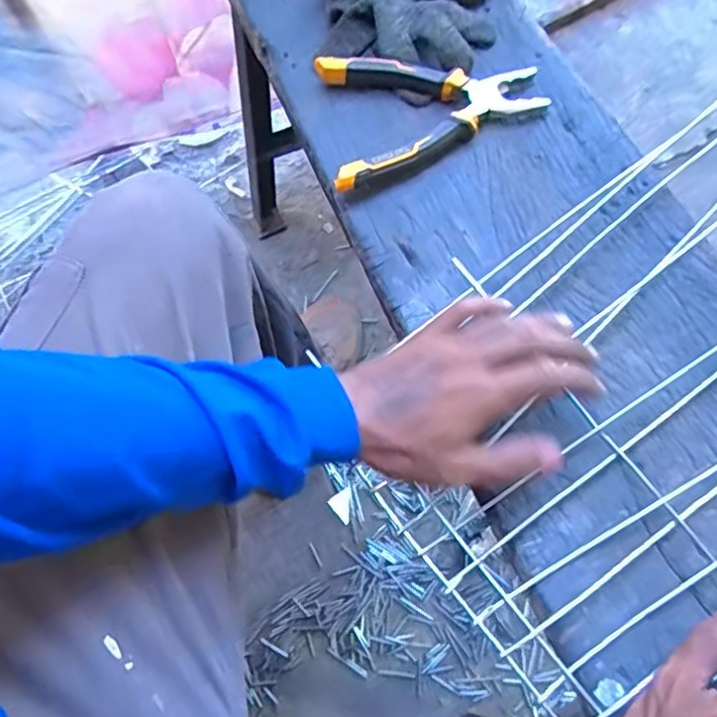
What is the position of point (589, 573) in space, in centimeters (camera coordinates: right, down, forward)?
(14.7, 13.7, 39.5)

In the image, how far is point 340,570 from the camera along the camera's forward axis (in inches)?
30.76

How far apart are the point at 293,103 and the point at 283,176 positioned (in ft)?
1.556

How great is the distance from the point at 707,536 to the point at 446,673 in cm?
44.4

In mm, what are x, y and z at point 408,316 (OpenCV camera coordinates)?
(38, -32, 468)

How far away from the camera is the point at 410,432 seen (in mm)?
357

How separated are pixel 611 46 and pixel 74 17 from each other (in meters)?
0.874

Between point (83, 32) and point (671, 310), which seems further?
point (83, 32)

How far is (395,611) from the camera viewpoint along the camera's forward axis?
763 millimetres

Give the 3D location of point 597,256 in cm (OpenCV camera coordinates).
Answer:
(18.6, -7.9, 48.4)

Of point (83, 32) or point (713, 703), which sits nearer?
point (713, 703)

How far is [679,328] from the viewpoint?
458 mm

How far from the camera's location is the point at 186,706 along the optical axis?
34.6cm

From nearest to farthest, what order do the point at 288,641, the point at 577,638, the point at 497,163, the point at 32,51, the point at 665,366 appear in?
the point at 577,638 < the point at 665,366 < the point at 497,163 < the point at 288,641 < the point at 32,51

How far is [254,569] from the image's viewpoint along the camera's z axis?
2.573ft

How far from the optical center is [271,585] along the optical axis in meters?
0.778

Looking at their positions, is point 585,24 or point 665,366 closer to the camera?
point 665,366

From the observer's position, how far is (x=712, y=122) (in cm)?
99.5

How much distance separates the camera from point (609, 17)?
112.0 centimetres

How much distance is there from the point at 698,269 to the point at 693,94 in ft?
2.426

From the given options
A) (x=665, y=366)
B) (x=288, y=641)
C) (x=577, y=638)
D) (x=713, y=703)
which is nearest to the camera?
(x=713, y=703)

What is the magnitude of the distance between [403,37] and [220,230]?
0.876 ft

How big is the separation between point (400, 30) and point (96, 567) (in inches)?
18.97
